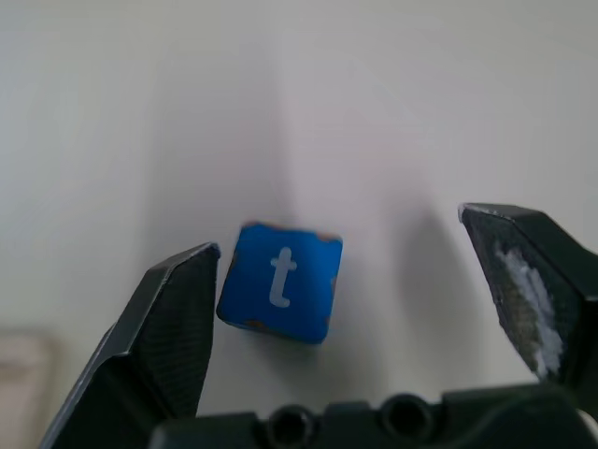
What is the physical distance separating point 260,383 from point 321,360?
1.8 cm

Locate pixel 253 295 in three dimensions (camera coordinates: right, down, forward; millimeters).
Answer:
(-11, 18, 96)

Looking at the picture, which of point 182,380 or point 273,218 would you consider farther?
point 273,218

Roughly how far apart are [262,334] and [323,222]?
0.039 m

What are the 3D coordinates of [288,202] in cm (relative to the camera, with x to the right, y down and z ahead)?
(-0.2, -0.7, 12.2)

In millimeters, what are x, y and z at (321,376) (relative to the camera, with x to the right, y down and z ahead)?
(7, 41, 99)

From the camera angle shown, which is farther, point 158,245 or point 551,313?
point 158,245

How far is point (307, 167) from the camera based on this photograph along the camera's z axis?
127 mm

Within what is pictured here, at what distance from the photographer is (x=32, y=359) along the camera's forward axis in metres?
0.102

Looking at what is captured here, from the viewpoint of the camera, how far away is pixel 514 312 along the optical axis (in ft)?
0.251

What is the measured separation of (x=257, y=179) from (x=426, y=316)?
2.70 inches

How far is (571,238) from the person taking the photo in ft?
0.219

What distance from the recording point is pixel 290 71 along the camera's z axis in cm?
14.3

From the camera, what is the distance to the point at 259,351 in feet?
0.338

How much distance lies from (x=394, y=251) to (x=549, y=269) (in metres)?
0.050

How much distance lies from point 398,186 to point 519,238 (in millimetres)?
51

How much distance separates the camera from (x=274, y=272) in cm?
9.8

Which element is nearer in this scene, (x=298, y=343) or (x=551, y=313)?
(x=551, y=313)

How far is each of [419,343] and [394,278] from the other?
0.019m

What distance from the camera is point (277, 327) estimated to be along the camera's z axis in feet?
0.303

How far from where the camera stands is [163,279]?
73 millimetres
